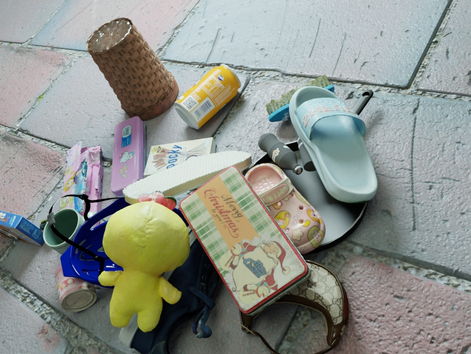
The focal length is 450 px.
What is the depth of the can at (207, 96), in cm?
99.6
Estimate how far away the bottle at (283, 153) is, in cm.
80.4
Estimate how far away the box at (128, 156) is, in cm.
102.4
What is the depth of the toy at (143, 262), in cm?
67.7
